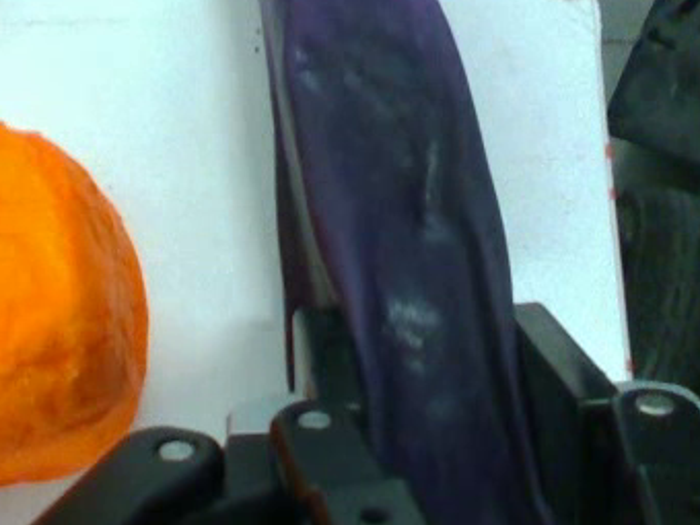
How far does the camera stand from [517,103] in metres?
0.24

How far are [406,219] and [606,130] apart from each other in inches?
2.74

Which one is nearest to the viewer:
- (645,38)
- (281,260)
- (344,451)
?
(344,451)

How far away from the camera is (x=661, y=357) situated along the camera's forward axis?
0.64m

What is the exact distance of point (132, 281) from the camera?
0.21 m

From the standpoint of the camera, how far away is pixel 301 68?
0.623 feet

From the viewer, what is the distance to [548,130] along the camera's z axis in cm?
23.8

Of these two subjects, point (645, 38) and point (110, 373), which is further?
point (645, 38)

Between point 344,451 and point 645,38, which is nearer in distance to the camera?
point 344,451

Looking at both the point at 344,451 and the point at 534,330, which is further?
the point at 534,330

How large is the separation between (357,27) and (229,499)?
0.270 feet

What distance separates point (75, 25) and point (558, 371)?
11.8 cm

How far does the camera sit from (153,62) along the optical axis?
0.23 meters

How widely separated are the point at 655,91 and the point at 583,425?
1.806 ft

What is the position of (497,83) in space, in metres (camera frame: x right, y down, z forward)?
(0.028, -0.034, 0.239)

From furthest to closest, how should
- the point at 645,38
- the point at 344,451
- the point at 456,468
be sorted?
1. the point at 645,38
2. the point at 456,468
3. the point at 344,451

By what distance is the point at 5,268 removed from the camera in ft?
0.58

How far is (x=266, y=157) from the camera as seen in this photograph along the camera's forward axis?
0.23m

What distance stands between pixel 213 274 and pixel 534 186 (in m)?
0.06

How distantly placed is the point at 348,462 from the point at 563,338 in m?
0.06

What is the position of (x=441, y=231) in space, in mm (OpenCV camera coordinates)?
(13, -5, 185)

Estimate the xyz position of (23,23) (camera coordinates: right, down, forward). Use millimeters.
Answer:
(-62, -46, 232)

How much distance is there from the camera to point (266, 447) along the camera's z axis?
0.15 meters
